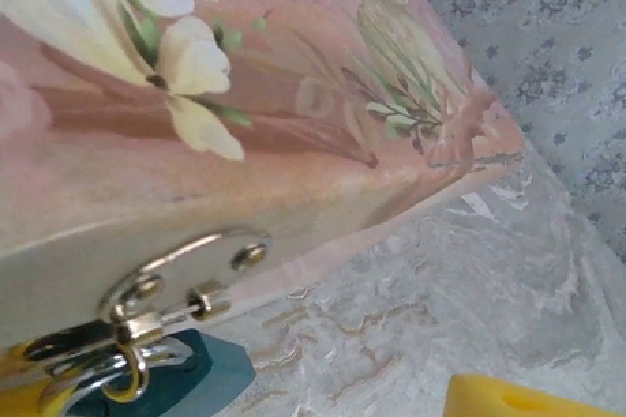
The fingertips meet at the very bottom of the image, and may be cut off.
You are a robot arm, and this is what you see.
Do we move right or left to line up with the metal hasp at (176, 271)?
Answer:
left
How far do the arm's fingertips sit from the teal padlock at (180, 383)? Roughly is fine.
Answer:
2 centimetres
